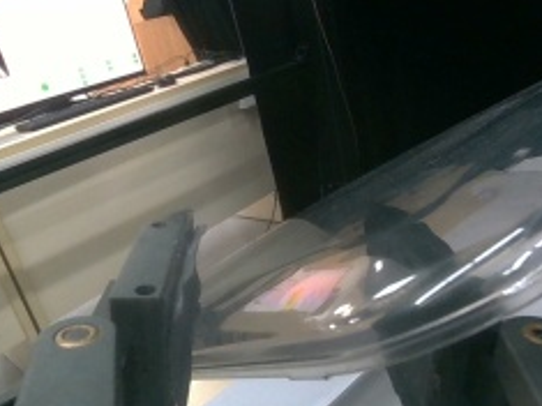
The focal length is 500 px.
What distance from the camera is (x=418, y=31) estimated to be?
1.362 metres

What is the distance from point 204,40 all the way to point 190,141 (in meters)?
0.628

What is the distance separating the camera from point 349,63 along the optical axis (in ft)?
4.624

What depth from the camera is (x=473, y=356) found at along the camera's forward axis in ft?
0.244

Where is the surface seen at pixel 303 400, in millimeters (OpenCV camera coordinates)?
(18, 113, 284)

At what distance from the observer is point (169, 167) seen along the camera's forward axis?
60.84 inches

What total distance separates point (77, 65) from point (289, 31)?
720 mm

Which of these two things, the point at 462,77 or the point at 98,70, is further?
the point at 98,70

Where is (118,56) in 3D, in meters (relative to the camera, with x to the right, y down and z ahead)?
(-0.520, -0.498, 1.686)

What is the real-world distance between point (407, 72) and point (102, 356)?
147.8cm

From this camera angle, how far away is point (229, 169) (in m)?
1.707

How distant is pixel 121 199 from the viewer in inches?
56.95

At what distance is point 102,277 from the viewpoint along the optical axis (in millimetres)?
1440

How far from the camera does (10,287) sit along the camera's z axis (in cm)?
123.9

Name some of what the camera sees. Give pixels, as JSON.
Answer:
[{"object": "clear lid", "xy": [492, 197]}]

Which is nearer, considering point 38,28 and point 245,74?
point 245,74

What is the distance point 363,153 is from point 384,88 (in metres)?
0.202

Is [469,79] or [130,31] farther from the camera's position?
[130,31]
